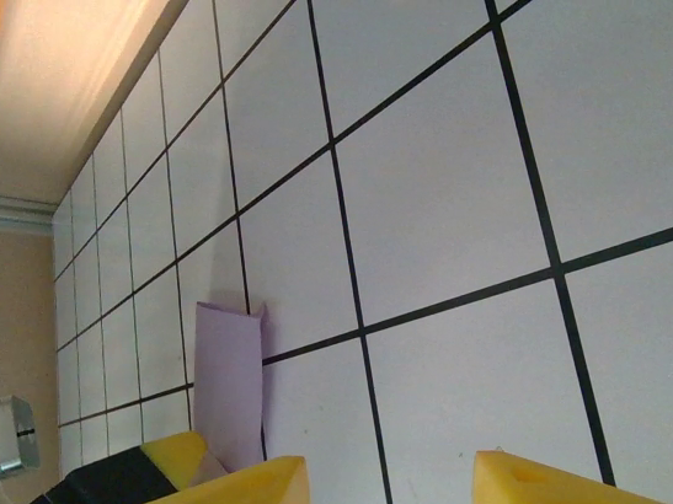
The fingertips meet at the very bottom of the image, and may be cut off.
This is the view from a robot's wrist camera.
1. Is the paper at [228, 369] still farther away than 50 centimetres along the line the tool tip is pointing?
Nope.
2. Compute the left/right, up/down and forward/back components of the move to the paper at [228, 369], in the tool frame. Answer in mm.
102 left, 113 down, 201 forward
